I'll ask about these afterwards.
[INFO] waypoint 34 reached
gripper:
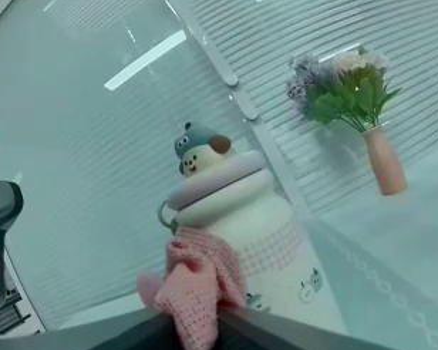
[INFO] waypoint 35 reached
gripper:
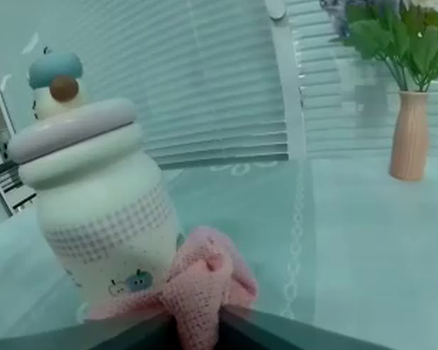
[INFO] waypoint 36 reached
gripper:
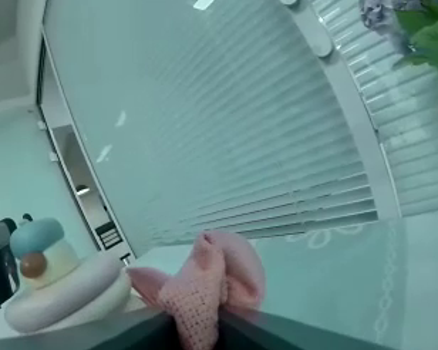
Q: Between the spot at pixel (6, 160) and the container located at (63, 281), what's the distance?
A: I get 223.8 cm.
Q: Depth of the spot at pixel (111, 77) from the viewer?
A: 70.2 cm or so.
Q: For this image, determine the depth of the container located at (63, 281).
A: Close to 7.0 cm.
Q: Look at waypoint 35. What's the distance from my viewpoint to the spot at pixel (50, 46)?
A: 52.3 cm, roughly.
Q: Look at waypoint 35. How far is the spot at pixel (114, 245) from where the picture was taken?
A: The depth is 8.3 cm.
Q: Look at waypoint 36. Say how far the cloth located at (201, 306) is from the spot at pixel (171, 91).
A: Approximately 55.7 cm.
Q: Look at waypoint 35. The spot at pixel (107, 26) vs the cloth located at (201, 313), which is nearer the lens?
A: That would be the cloth located at (201, 313).
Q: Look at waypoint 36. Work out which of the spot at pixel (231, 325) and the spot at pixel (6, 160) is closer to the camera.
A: It's the spot at pixel (231, 325).
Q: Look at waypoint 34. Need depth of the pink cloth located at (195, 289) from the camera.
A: 8.8 cm, roughly.
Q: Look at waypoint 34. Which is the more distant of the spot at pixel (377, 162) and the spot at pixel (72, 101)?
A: Looks like the spot at pixel (72, 101).
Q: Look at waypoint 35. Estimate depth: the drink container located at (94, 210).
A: 7.8 cm.
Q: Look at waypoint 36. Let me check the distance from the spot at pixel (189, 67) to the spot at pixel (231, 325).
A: Just about 52.9 cm.
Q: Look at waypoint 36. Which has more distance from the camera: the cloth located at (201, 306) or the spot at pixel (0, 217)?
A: The spot at pixel (0, 217), by depth.
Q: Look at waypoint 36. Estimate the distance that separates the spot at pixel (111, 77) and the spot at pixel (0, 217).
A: About 170.2 cm, straight-line.
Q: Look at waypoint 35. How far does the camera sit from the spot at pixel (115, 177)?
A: It's roughly 8.5 cm from the lens.
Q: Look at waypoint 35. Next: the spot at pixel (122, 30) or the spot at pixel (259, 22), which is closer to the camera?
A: It looks like the spot at pixel (259, 22) is nearer.
